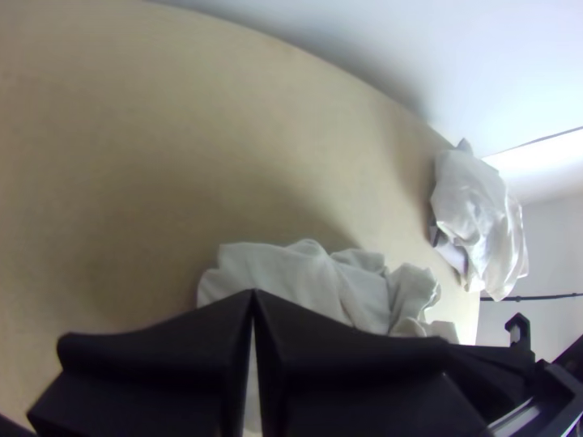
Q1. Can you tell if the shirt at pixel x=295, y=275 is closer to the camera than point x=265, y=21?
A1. yes

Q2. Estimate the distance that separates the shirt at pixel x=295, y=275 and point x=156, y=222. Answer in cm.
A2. Around 12.5 centimeters.

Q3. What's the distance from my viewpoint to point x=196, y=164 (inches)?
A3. Point x=196, y=164 sits about 9.7 inches away.

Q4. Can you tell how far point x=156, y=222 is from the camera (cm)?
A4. I'd estimate 21.8 centimeters.

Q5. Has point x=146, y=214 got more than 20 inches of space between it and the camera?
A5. no

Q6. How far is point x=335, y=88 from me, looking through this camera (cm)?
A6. 37.4 centimeters.

